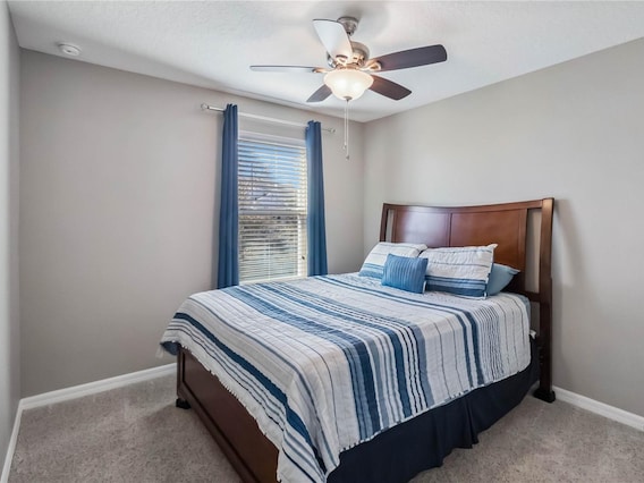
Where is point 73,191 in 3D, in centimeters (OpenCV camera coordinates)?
(-187, -38, 278)

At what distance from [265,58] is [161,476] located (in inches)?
107

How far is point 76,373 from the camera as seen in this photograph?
2824 millimetres

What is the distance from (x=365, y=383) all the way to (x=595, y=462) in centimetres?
151

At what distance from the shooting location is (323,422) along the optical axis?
4.54 feet

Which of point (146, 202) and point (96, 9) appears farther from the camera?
point (146, 202)

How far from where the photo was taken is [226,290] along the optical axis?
275 cm

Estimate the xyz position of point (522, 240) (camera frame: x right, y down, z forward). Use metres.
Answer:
(1.59, 0.00, 2.79)

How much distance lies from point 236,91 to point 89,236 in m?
1.78

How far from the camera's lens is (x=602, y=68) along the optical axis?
7.93 ft

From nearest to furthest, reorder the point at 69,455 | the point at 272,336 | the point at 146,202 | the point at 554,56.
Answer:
the point at 272,336 < the point at 69,455 < the point at 554,56 < the point at 146,202

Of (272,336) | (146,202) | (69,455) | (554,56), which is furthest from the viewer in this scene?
(146,202)

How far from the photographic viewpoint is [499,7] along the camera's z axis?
196 centimetres

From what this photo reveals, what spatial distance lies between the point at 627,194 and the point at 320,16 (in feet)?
7.51

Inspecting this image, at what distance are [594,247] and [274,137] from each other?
297cm

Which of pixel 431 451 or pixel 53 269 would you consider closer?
pixel 431 451

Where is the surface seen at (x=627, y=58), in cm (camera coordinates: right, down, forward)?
(203, -122, 230)

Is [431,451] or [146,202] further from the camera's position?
[146,202]

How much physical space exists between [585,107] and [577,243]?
981 mm

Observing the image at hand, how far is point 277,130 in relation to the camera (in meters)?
3.79

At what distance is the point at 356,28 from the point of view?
7.23ft

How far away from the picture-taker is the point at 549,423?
2.33 meters

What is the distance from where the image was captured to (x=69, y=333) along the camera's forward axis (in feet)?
9.19
